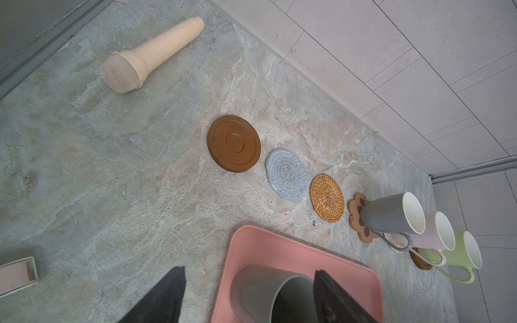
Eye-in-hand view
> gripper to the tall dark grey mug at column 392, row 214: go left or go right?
Right.
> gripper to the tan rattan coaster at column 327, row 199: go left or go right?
Right.
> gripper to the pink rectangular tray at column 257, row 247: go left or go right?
Right.
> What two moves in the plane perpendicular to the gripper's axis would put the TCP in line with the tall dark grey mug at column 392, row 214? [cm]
Right by 30.2 cm, down by 16.7 cm.
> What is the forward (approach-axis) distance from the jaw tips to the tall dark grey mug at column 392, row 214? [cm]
24.1 cm.
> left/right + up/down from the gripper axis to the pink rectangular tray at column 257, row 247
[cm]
Right by 1.1 cm, down by 16.5 cm.
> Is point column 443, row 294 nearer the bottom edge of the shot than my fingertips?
Yes.
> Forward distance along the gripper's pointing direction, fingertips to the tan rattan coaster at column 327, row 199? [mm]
286 mm.
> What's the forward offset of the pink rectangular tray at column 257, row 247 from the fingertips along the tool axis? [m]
0.160 m.
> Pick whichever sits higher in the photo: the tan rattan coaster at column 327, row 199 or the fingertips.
The tan rattan coaster at column 327, row 199.
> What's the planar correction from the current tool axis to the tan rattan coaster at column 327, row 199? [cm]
Right by 17.9 cm, down by 16.2 cm.
